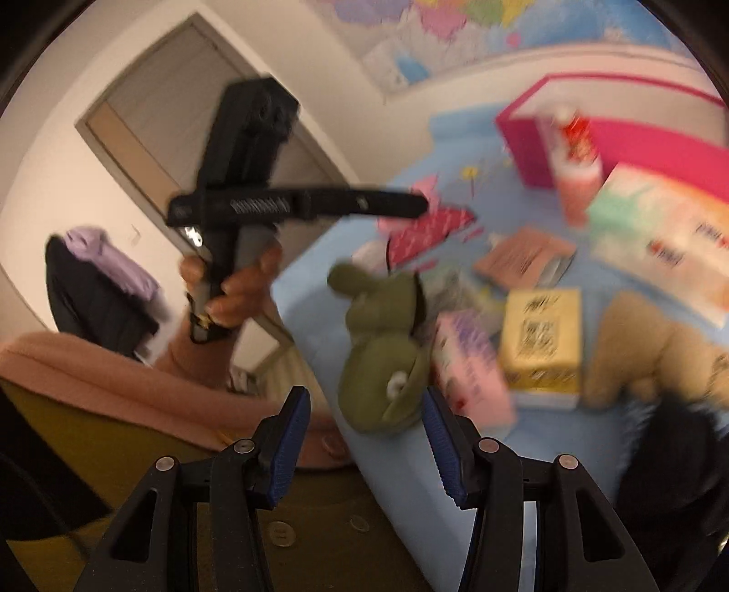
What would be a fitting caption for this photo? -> A gripper's view of a messy blue table as someone holds up a black device beside it.
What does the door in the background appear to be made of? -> It appears to be made of wood or a wood-look material.
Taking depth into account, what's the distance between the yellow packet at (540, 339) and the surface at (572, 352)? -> 2.1cm
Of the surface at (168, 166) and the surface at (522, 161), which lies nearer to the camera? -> the surface at (522, 161)
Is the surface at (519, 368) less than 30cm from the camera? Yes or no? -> yes
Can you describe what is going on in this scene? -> A cluttered table with a blue surface holds soft toys, small boxes, a bottle and a pink-sided container, with a colorful map on the wall behind it. On the left, a person's hand grips a black handheld device, and dark and lilac clothing hangs near a door. Two dark gripper jaws reach in from the bottom of the view.
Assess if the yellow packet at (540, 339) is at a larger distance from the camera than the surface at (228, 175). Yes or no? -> yes
